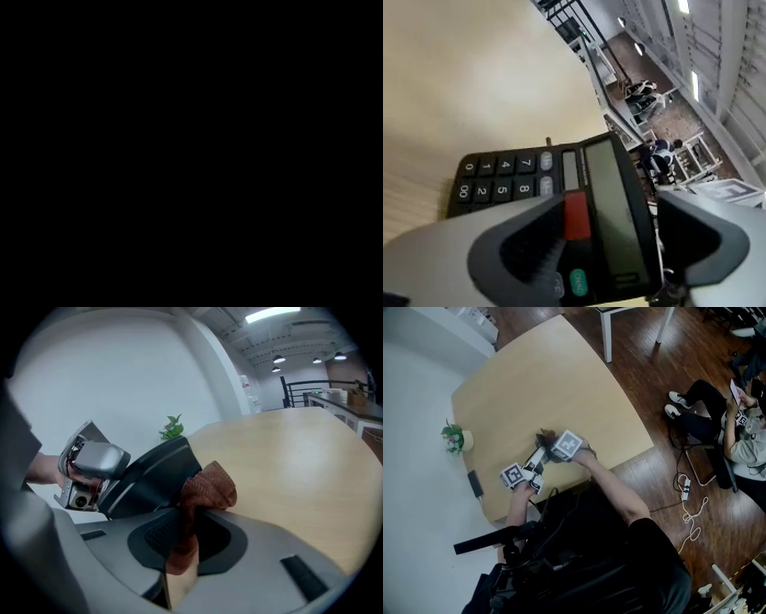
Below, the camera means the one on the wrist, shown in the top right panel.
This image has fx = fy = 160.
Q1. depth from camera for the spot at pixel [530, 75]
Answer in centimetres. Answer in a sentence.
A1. Relative to the camera, the spot at pixel [530, 75] sits at a depth of 31.9 centimetres.

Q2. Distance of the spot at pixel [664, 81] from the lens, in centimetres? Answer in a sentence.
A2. In this image, the depth of the spot at pixel [664, 81] is roughly 395.9 centimetres.

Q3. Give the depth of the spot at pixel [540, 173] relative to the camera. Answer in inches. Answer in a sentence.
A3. From the viewpoint of this photo, the spot at pixel [540, 173] is 5.1 inches away.

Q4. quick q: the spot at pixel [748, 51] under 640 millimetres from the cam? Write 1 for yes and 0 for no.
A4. 0

